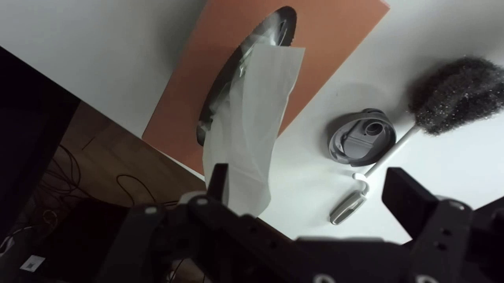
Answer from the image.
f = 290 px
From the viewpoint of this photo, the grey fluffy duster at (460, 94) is 29.5 cm away.
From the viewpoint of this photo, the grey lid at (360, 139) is 38.4 cm away.
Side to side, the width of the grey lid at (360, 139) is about 9.2 cm.
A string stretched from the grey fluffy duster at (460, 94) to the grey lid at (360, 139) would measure 12.1 cm.
